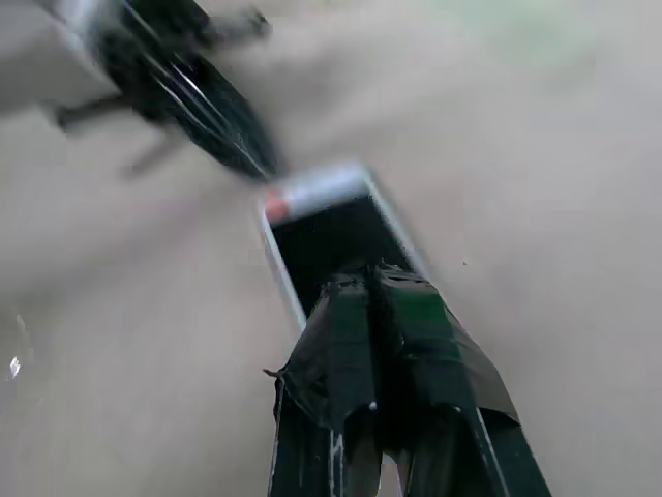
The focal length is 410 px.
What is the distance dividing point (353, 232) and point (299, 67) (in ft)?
0.377

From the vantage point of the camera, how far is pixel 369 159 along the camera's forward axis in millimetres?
207

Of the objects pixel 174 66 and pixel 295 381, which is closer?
pixel 295 381

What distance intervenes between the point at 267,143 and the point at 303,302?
0.276 feet

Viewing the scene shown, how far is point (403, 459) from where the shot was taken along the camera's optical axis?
0.065m

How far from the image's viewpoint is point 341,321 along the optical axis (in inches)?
2.65

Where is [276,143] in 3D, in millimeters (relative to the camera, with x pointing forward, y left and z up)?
(210, 25, 54)

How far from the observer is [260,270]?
0.593 feet

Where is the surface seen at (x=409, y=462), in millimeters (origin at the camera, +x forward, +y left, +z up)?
(64, -13, -34)

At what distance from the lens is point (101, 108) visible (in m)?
0.233

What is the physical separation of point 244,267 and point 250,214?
0.090ft

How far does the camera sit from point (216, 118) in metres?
0.189

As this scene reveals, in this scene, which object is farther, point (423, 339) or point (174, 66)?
point (174, 66)

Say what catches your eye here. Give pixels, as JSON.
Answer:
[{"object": "phone", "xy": [331, 234]}]

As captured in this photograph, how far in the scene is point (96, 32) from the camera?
0.577ft

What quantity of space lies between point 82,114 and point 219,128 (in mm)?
103

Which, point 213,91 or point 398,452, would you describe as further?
point 213,91

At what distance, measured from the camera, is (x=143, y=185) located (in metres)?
0.205
